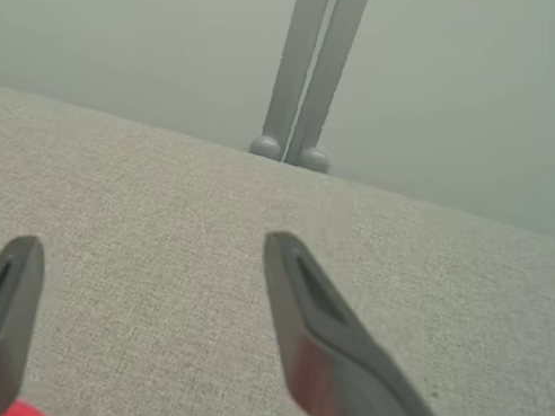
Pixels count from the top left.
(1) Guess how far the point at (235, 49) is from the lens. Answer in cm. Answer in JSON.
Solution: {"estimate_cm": 71}
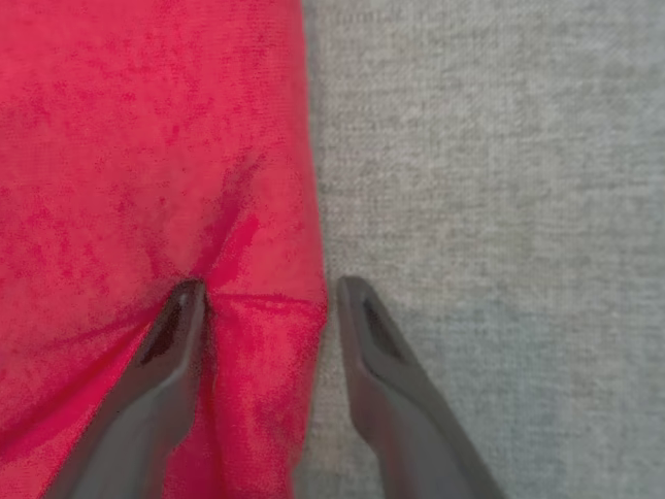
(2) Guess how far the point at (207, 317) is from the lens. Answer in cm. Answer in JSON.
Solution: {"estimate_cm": 10}
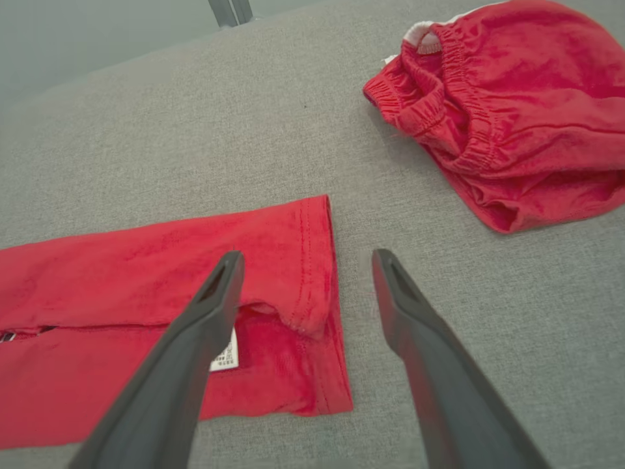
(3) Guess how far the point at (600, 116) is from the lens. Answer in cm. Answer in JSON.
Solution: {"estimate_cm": 18}
